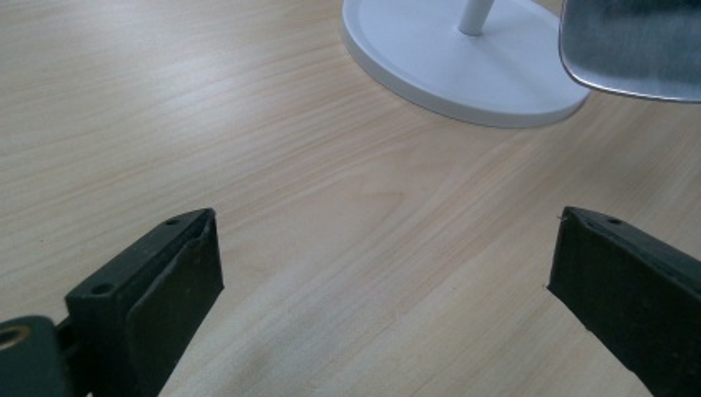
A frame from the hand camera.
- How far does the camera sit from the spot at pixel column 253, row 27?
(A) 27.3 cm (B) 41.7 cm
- A
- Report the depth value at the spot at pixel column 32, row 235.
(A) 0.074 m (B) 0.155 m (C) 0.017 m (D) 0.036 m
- B
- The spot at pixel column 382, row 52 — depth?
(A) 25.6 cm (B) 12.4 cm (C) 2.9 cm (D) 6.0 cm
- A
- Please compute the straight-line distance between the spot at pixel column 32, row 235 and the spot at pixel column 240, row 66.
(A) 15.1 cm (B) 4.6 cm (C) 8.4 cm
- A
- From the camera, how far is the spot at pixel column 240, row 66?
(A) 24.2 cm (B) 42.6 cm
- A
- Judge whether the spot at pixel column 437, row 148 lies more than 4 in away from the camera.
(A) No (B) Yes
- B
